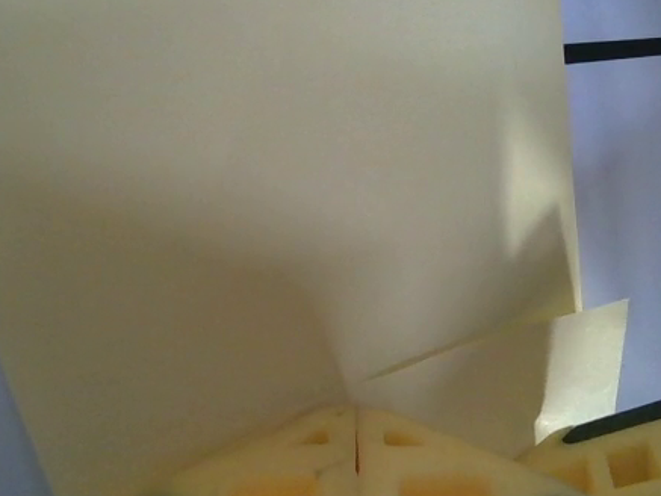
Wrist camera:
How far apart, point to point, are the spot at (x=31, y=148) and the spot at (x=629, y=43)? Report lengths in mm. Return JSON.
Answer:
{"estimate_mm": 120}
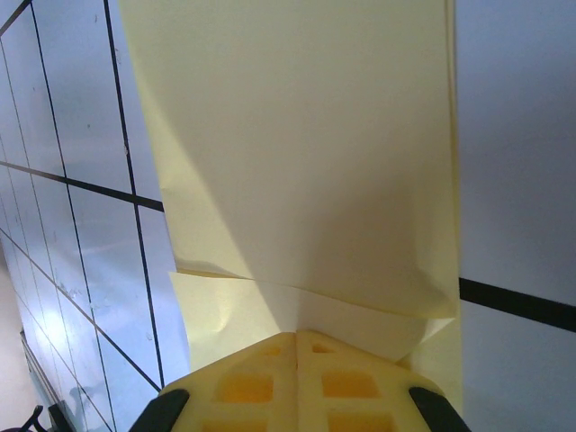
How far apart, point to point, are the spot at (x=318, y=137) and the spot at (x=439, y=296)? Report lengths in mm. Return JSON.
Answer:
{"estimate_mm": 40}
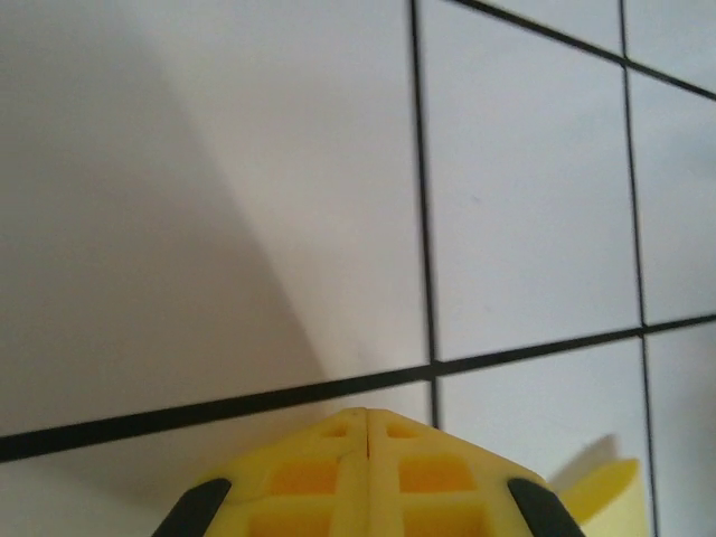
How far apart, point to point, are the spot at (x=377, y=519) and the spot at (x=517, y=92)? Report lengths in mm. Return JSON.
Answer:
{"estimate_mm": 123}
